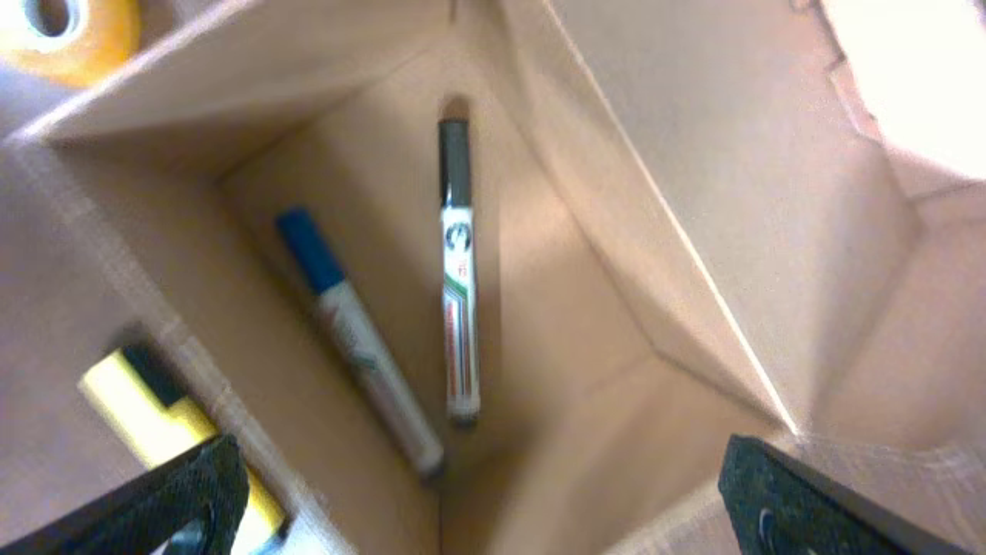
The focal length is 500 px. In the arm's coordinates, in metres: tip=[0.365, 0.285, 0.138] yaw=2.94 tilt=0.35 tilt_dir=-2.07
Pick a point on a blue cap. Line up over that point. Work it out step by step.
Blue cap: pixel (311, 250)
Spot straight below the gripper: (458, 323)
Gap right in the image: about -0.063 m
Gap up in the image: about 0.034 m
Image right, in the arm's axes = (cos(yaw), sin(yaw)) = (cos(2.94), sin(2.94)) = (-0.980, 0.200)
Image up, in the arm's axes = (-sin(yaw), cos(yaw)) = (-0.200, -0.980)
Move = gap right * image right + gap up * image up = -0.063 * (-0.980, 0.200) + 0.034 * (-0.200, -0.980) = (0.055, -0.046) m
New position = tip + move = (0.365, 0.285) + (0.055, -0.046) = (0.420, 0.239) m
Length of the move = sqrt(0.055^2 + (-0.046)^2) = 0.072 m
Lined up to begin with (within 0.02 m)? 0.072 >= 0.02, so no
